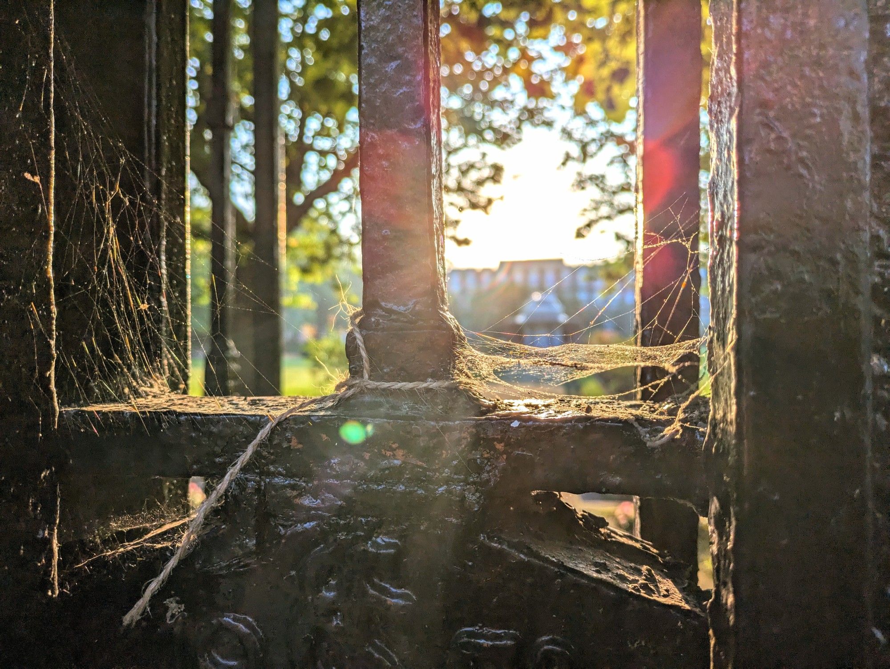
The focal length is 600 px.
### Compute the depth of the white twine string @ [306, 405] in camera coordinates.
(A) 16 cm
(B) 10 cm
A

